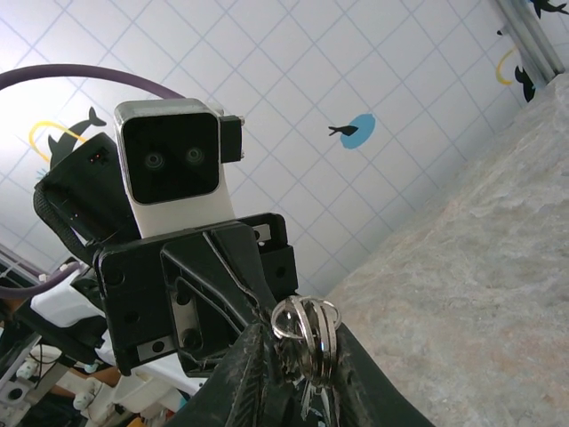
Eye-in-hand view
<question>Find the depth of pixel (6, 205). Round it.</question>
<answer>0.65 meters</answer>
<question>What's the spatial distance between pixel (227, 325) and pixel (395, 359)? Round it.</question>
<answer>0.41 meters</answer>
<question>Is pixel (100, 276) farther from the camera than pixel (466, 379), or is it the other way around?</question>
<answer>Pixel (466, 379)</answer>
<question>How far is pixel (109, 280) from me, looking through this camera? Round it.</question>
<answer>0.15 meters</answer>
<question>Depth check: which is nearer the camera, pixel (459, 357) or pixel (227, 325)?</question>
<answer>Pixel (227, 325)</answer>
